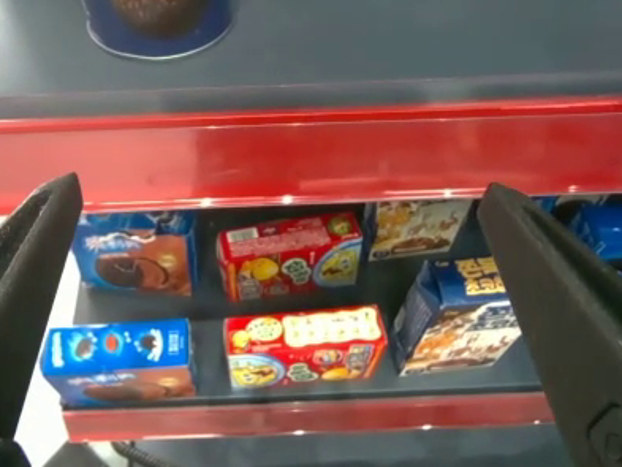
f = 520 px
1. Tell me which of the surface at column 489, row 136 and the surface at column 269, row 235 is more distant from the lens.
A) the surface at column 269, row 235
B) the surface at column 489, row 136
A)
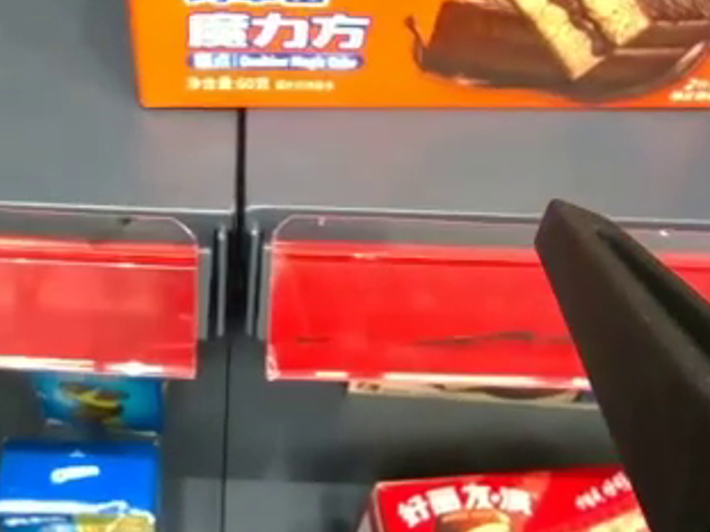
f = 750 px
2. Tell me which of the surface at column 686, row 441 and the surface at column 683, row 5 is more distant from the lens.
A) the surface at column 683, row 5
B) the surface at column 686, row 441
A)
